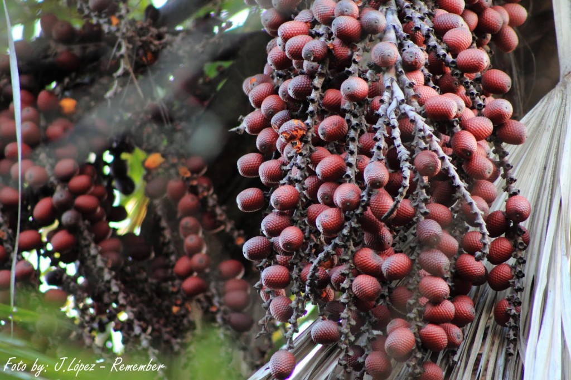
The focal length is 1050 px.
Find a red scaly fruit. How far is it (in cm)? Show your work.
Pixel: (472, 61)
Opposite edges: (456, 62), (489, 59)
Apparent span = sqrt((489 - 456)**2 + (62 - 59)**2) = 33 px
Real span ~ 4.9 cm
Depth = focal length * real span / apparent span = 1050 * 4.9 / 33 = 155.9 cm
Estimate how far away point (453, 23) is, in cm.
159.3
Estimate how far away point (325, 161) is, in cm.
149.4
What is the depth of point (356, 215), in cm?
143.6
